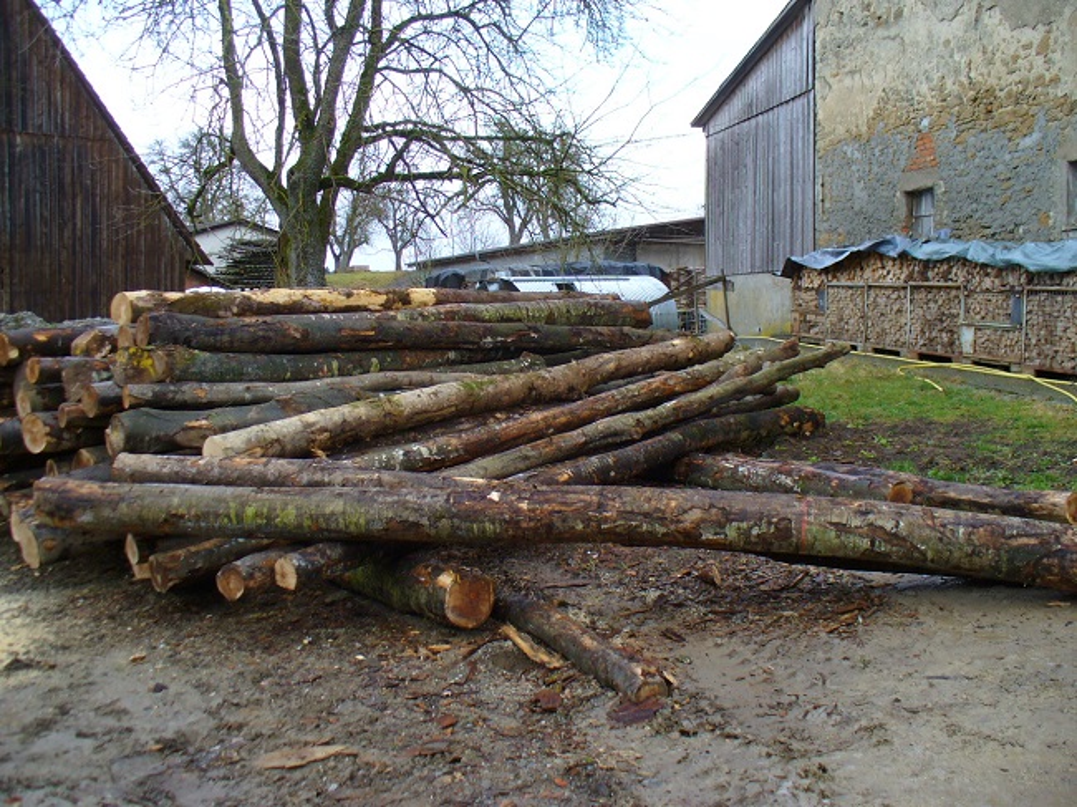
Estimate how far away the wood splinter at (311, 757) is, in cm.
369.0
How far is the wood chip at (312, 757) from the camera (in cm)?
369.0
